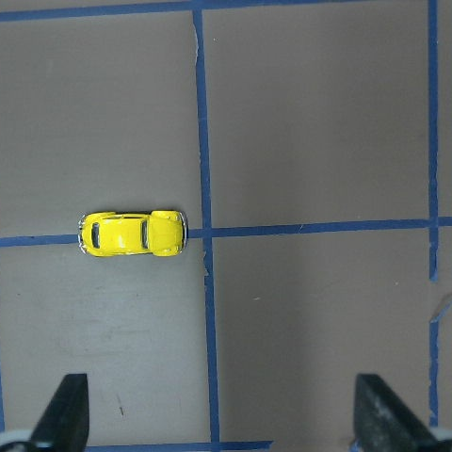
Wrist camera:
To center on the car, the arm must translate left.
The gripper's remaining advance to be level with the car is 28.4 centimetres.
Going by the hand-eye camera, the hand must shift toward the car up.
